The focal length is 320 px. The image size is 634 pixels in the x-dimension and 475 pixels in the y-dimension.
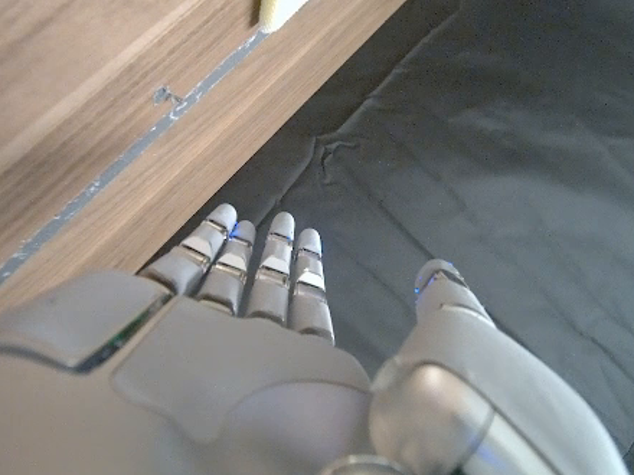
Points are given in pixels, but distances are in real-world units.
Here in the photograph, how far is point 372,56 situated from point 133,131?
1.550ft

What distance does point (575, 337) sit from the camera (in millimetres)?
598

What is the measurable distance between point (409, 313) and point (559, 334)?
0.918ft

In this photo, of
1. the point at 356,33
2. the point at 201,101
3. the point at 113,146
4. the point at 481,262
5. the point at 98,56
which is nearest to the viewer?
the point at 98,56

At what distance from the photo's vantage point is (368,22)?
50.1 centimetres

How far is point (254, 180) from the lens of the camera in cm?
50.6

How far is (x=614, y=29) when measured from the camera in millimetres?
676

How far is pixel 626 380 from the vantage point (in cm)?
61.0

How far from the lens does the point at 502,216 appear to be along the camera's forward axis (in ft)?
1.935

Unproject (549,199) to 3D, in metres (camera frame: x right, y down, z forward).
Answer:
(0.414, -0.062, 0.612)

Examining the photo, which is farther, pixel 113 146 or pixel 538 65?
pixel 538 65

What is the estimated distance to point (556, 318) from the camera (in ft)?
1.949

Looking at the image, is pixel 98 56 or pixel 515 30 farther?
pixel 515 30

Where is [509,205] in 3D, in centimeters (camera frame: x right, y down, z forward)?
(33.5, -5.2, 59.5)

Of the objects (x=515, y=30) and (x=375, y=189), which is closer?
(x=375, y=189)

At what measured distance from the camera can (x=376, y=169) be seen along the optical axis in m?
0.550

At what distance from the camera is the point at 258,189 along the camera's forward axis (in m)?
0.505

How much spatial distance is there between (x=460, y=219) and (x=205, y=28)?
49.4cm

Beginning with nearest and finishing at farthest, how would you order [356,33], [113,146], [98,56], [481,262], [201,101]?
[98,56], [113,146], [201,101], [356,33], [481,262]

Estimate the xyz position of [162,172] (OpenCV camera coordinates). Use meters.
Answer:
(-0.149, -0.058, 0.297)

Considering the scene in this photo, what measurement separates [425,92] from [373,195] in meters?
0.197

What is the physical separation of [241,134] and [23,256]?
0.854 ft

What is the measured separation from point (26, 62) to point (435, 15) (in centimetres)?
65.6
